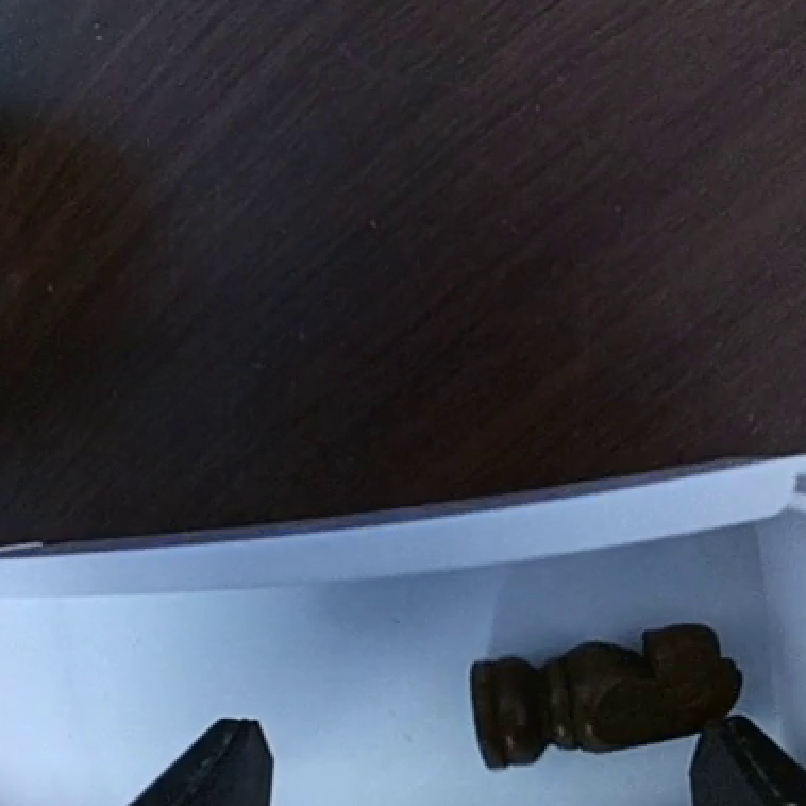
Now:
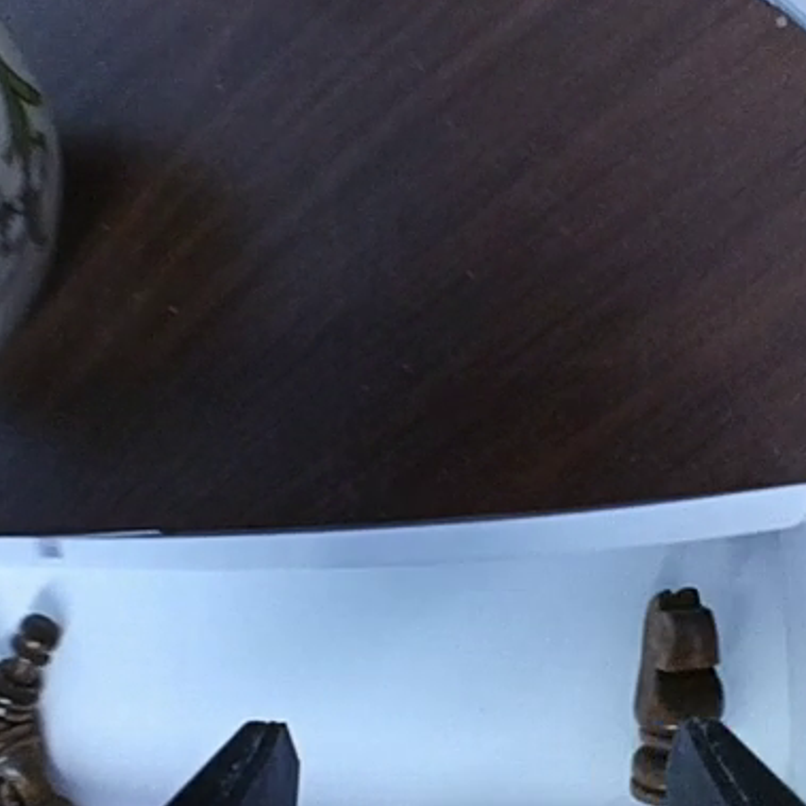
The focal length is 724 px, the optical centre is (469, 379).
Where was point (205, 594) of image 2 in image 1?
[96, 613]
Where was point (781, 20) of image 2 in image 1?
out of view
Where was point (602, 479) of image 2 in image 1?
[540, 461]
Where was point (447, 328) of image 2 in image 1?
[347, 289]
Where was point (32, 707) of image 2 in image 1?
out of view
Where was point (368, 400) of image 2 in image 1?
[261, 380]
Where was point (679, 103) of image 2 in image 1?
[614, 14]
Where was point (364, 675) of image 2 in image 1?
[275, 702]
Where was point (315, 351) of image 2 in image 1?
[200, 326]
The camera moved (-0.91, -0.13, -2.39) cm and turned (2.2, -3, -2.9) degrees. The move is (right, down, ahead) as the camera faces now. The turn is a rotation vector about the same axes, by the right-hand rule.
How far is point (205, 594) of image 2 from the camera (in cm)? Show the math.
Same point in image 1: (96, 613)
Lens distortion: too large to triangulate
Depth: about 14.6 cm
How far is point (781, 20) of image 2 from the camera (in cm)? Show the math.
Same point in image 1: out of view, so can't triangulate
Depth: about 14.2 cm
